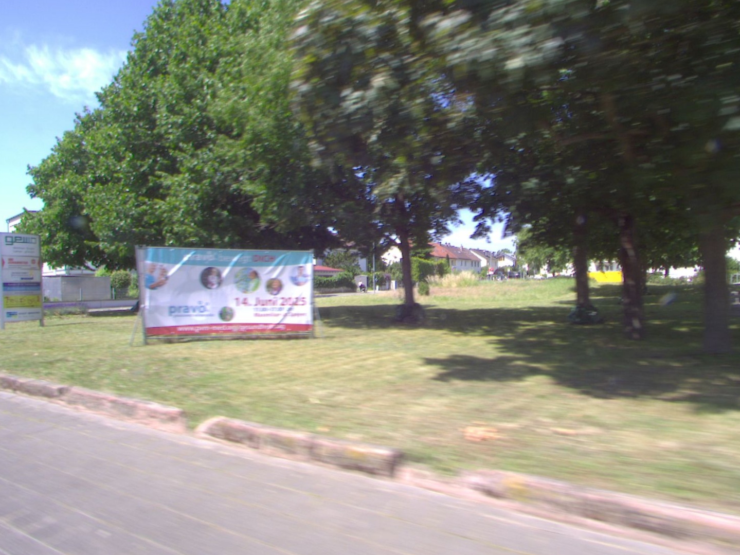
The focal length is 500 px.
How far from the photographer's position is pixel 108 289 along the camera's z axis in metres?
41.5

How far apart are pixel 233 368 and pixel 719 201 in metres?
6.61

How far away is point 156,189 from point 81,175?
661cm

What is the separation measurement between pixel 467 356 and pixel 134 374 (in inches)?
209

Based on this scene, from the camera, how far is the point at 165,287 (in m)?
10.6

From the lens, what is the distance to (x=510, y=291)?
36.3 metres

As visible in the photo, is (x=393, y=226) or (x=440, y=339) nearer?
(x=440, y=339)

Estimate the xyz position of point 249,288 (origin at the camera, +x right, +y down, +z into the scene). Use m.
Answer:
(-2.62, 0.25, 11.15)

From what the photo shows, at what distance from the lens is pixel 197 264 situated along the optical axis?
1080 centimetres

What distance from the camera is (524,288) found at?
38.0 meters

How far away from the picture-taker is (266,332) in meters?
11.2

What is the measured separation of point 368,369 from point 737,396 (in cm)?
451

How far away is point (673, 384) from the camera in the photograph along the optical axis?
19.6 ft

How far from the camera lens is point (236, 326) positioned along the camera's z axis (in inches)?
434

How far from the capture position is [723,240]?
334 inches

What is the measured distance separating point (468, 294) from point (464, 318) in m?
16.9

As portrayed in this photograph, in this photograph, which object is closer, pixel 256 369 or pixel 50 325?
pixel 256 369

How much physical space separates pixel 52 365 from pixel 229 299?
11.9 ft

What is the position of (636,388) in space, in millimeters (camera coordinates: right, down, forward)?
(3201, 1273, 5877)

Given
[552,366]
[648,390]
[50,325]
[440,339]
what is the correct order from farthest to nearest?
[50,325] > [440,339] > [552,366] > [648,390]

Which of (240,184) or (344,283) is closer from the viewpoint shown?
(240,184)

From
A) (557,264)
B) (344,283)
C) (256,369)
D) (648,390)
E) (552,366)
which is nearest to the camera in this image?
(648,390)

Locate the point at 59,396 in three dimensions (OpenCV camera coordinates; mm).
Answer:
(-3886, 1436, 6450)
